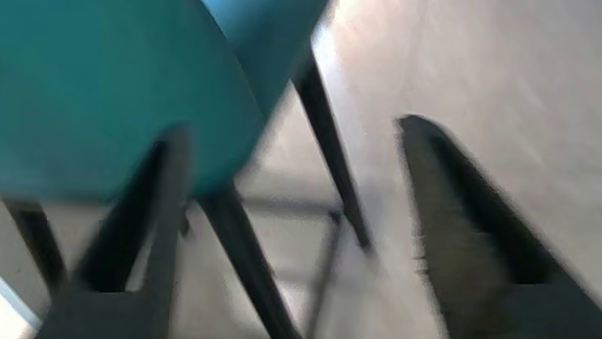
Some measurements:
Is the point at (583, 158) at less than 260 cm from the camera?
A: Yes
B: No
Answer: A
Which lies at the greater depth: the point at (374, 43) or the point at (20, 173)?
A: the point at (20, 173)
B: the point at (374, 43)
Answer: B
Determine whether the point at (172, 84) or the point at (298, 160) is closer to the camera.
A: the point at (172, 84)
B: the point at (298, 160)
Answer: A
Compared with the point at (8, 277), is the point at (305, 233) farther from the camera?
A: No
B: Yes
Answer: B
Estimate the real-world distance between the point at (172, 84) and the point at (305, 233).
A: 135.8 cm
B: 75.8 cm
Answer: B
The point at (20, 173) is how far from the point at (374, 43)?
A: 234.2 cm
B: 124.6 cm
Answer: B
